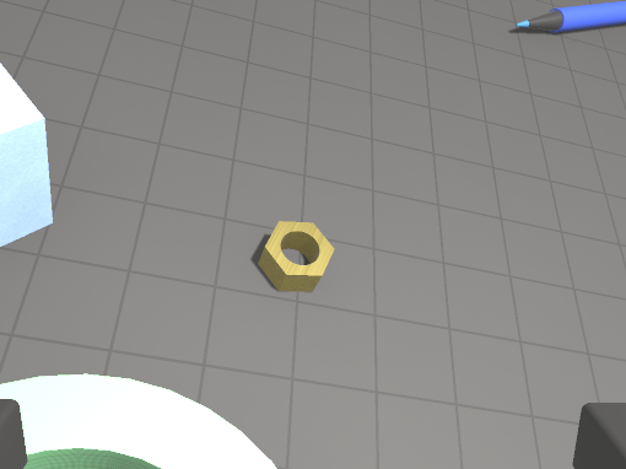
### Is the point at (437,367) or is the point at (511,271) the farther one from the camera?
the point at (511,271)

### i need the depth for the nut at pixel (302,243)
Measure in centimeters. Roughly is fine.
20 cm

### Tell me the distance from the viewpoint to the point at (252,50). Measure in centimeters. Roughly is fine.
26 cm

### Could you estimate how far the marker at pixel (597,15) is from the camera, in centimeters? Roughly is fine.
33 cm

